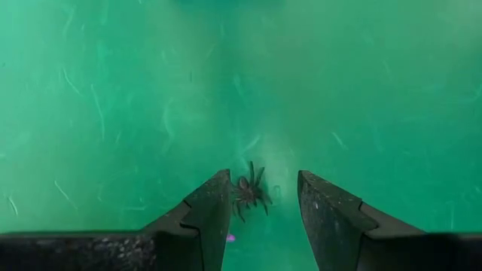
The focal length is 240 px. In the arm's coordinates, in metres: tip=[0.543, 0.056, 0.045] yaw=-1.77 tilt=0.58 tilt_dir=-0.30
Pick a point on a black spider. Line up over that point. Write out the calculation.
Black spider: pixel (248, 193)
Going straight down, the gripper lands at: (255, 184)
Gap right in the image ≈ -0.004 m
Gap up in the image ≈ -0.005 m
Image right, in the arm's axes = (cos(yaw), sin(yaw)) = (cos(-1.77), sin(-1.77)) = (-0.198, -0.980)
Image up, in the arm's axes = (-sin(yaw), cos(yaw)) = (0.980, -0.198)
Move = gap right × image right + gap up × image up = -0.004 × (-0.198, -0.980) + (-0.005) × (0.980, -0.198) = (-0.004, 0.005) m
New position = tip + move = (0.543, 0.056) + (-0.004, 0.005) = (0.539, 0.061) m
Distance to move = √((-0.004)² + 0.005²) = 0.006 m
Lined up before moving (within 0.02 m)? 0.006 < 0.02, so yes
